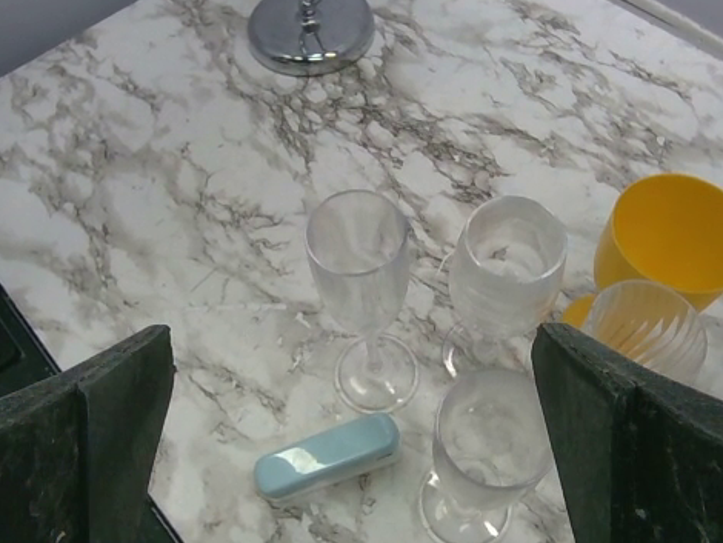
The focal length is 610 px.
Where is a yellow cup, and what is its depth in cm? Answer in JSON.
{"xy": [677, 233], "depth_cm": 38.6}
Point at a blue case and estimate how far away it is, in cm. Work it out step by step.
Location: (356, 448)
Edge pixels: (255, 485), (398, 431)
Span in the image = √((398 − 255)² + (485 − 431)²) = 153 px
True span ≈ 10.5 cm
Distance = focal length × true span ÷ span in the image = 610 × 10.5 ÷ 153 = 41.9 cm
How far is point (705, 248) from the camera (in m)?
0.38
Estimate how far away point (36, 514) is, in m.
0.09
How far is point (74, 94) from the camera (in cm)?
67.2
